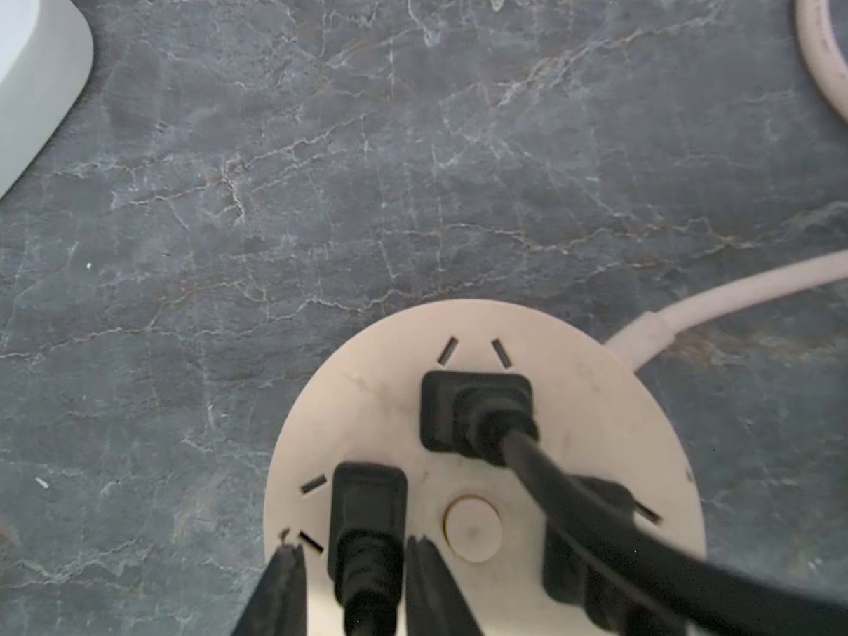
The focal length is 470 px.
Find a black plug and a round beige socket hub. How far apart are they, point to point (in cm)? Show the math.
Black plug: at (367, 518), depth ≈ 10.1 cm
Round beige socket hub: at (606, 430), depth ≈ 11.6 cm
Gap in the image plane ≈ 6.1 cm
Depth gap = 11.6 − 10.1 = 1.5 cm
Total distance = √(gap in the image plane² + depth gap²) = √(6.1² + 1.5²) = 6.3 cm
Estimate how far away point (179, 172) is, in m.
0.169
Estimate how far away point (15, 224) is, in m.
0.174
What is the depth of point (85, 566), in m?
0.158
